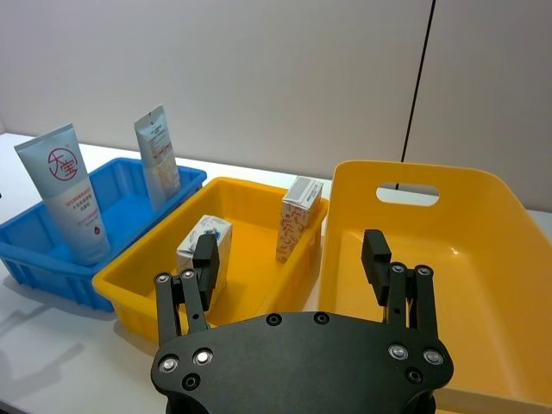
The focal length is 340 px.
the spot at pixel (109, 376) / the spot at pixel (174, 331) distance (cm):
25.1
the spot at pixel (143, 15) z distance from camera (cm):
53.4
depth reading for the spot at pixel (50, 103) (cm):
70.4
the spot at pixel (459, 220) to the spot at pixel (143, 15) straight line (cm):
56.0
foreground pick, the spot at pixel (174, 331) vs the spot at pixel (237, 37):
spot at pixel (174, 331)
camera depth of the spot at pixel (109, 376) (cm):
32.2
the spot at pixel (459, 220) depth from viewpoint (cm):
43.3
